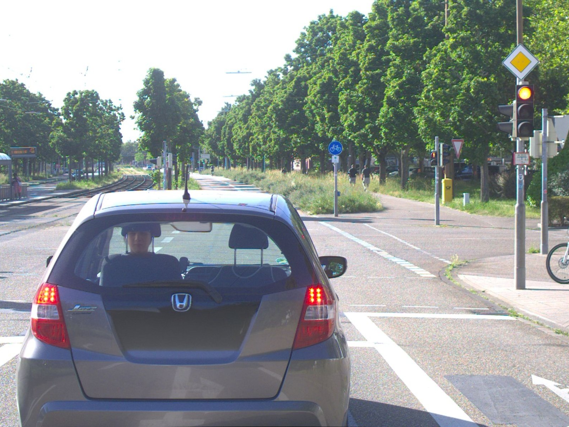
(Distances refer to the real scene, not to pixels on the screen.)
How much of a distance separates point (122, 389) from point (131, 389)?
48 mm

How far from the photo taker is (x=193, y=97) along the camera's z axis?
2708 inches

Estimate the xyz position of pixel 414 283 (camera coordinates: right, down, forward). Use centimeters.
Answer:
(218, 117, 2046)

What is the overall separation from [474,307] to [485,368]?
19.2ft

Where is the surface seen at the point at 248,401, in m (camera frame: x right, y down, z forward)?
(-0.17, 0.87, 5.69)

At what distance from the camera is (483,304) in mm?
17300

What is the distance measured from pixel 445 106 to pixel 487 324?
41.5m

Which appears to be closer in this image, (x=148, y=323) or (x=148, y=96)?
(x=148, y=323)

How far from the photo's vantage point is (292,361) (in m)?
5.77

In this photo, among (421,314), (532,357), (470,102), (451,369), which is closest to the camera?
(451,369)

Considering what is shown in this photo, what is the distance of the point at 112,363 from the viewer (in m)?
5.70

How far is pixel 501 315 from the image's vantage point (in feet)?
52.5

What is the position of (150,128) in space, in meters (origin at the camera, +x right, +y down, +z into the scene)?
(-7.45, -4.68, 67.52)

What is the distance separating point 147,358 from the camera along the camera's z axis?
18.8 ft

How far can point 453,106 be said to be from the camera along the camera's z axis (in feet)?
181

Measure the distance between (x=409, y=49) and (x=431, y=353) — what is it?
54.9 meters

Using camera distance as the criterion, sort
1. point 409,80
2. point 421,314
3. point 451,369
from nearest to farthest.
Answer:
point 451,369
point 421,314
point 409,80

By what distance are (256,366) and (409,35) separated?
62.7 metres

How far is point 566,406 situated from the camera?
29.4ft

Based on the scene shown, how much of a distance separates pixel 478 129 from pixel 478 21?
4.95m

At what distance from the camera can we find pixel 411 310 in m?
16.1

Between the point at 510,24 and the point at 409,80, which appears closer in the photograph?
the point at 510,24

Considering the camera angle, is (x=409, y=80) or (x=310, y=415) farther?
(x=409, y=80)
